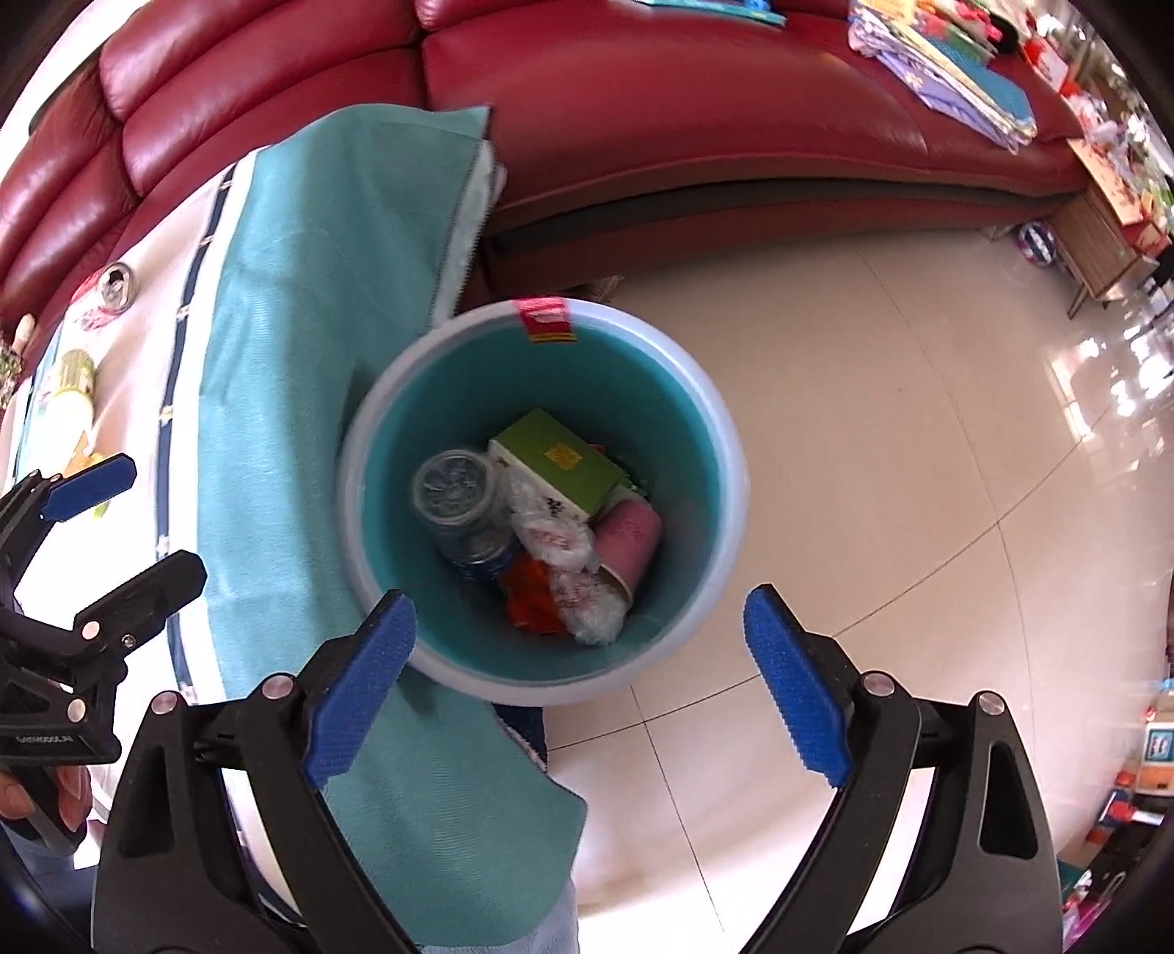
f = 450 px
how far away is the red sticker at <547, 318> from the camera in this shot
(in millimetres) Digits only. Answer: 267
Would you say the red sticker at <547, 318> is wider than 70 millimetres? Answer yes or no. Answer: no
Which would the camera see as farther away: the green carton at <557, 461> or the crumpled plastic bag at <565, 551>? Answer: green carton
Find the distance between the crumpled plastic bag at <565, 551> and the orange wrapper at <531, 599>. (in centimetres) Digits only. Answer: 10.7
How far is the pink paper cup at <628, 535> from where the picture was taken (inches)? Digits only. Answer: 14.4
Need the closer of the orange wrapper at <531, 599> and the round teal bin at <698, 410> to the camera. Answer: round teal bin
